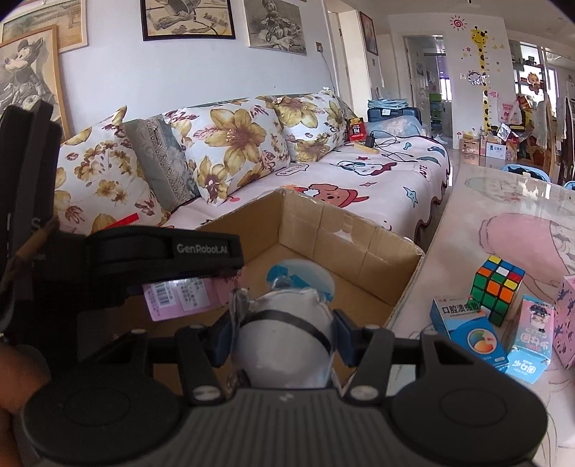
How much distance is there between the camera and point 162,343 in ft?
0.261

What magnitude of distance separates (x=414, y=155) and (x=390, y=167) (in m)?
0.300

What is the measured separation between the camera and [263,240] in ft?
1.179

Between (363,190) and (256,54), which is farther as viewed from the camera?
(256,54)

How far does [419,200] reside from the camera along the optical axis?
80.5cm

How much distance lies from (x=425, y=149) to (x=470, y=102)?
100.81 inches

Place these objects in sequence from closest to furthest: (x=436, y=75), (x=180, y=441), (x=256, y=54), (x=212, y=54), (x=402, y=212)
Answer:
(x=180, y=441) → (x=402, y=212) → (x=212, y=54) → (x=256, y=54) → (x=436, y=75)

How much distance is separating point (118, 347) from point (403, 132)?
1.739 m

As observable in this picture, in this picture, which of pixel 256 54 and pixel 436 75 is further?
pixel 436 75

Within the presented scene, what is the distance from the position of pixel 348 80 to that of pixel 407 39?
5.735 ft

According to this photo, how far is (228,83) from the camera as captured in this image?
3.548ft

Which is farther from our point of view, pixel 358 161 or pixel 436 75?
pixel 436 75

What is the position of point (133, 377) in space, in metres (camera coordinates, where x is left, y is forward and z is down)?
(0.039, 0.056, 0.032)

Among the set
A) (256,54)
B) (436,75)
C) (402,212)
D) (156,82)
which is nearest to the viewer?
(402,212)

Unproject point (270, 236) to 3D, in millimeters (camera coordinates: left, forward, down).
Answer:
(22, 371, -22)

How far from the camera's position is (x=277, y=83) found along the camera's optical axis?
132.2 centimetres

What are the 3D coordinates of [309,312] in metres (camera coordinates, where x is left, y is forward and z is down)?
(-0.009, 0.108, 0.024)

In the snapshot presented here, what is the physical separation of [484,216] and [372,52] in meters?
2.852

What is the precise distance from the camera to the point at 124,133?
1.979 feet

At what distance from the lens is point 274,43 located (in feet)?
3.920

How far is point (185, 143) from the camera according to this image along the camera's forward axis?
774mm

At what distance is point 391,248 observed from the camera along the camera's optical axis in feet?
0.910

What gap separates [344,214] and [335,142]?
1.108m
